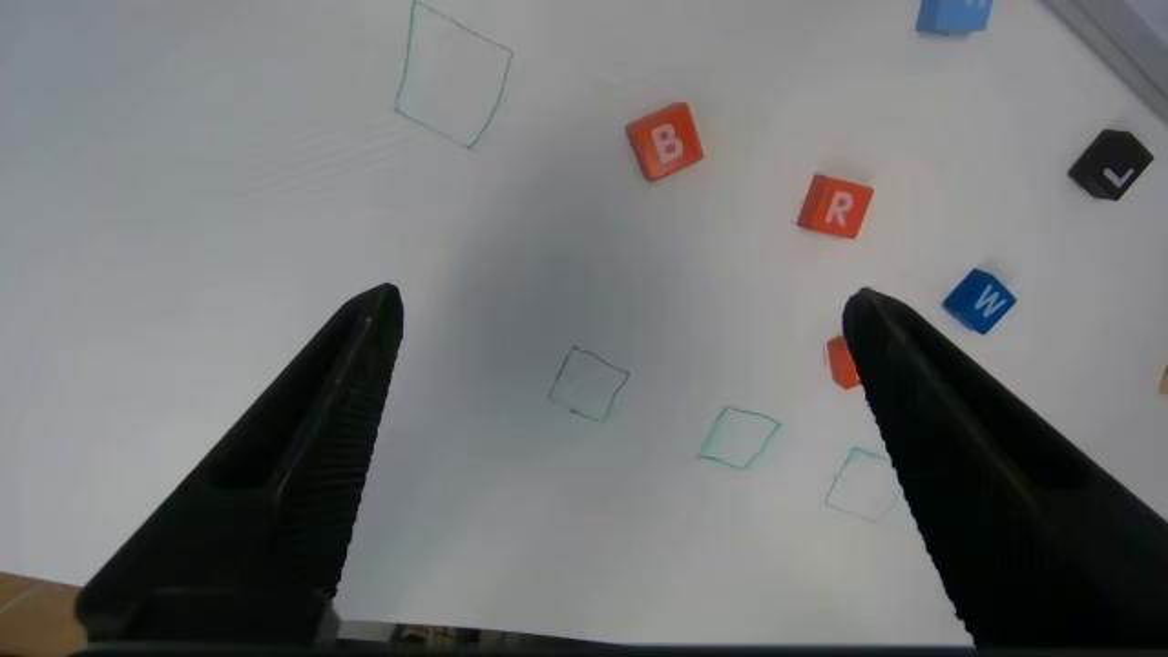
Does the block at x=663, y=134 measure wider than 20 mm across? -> Yes
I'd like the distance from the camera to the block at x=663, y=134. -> Its depth is about 289 mm.
